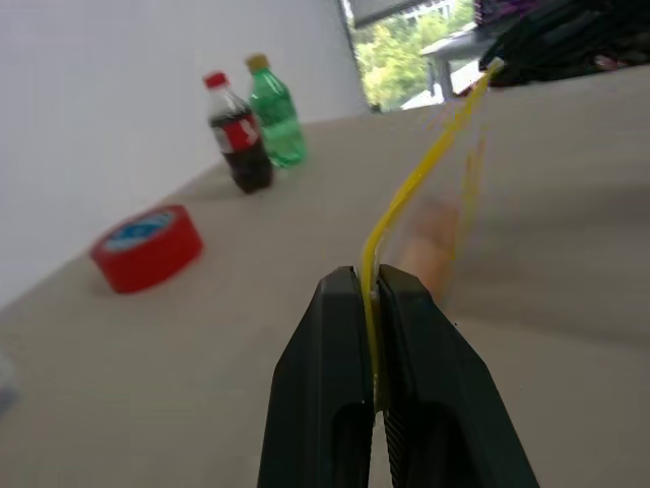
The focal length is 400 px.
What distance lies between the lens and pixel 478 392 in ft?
0.202

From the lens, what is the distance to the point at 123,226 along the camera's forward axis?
0.483 m

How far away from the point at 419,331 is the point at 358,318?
0.036 ft

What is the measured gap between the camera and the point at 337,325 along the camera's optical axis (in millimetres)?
70

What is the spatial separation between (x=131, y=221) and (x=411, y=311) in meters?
0.491

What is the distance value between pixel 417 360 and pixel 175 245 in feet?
1.375

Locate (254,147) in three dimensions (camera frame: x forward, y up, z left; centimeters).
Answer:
(54.6, 13.7, 9.9)

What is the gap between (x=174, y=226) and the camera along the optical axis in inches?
17.49

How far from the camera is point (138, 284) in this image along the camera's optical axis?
1.384 ft

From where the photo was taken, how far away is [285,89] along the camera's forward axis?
57.7cm

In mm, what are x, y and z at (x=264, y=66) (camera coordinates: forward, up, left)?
(555, 254, 87)

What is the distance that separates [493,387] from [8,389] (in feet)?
1.334

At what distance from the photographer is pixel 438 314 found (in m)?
0.073

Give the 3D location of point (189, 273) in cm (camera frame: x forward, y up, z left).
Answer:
(42.3, -2.7, 14.5)

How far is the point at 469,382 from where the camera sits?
62 mm

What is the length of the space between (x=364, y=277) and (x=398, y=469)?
37 millimetres

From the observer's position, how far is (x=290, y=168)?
614mm
